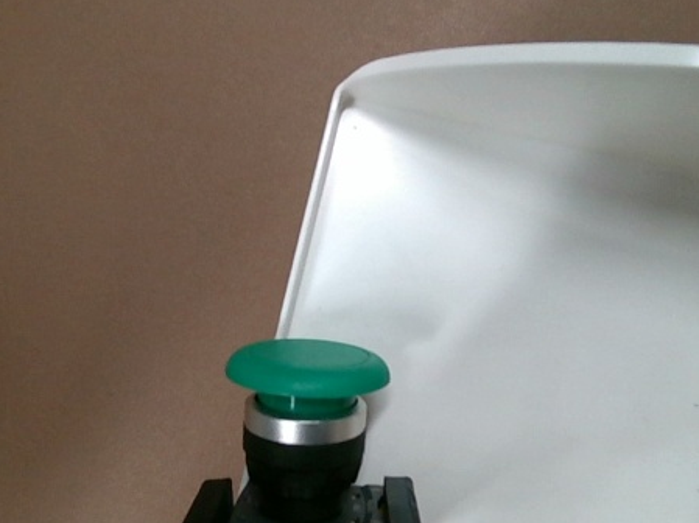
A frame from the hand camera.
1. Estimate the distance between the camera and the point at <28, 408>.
roughly 25.6 centimetres
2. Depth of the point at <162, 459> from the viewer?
roughly 25.2 centimetres
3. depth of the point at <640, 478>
roughly 17.2 centimetres
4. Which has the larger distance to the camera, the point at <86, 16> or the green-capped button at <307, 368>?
the point at <86, 16>
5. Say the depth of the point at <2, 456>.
roughly 25.6 centimetres
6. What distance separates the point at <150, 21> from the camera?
roughly 26.3 centimetres
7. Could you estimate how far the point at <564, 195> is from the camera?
roughly 17.1 centimetres
